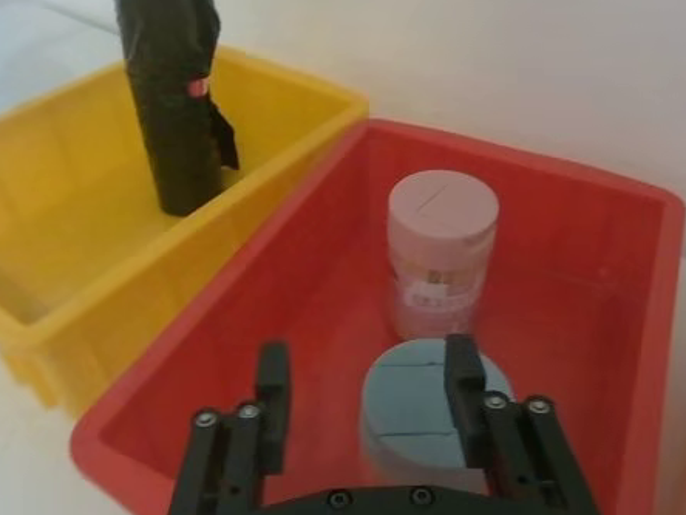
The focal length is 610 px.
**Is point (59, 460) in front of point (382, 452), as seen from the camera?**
No.

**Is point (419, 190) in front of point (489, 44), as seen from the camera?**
Yes.

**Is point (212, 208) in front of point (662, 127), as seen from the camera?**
Yes.

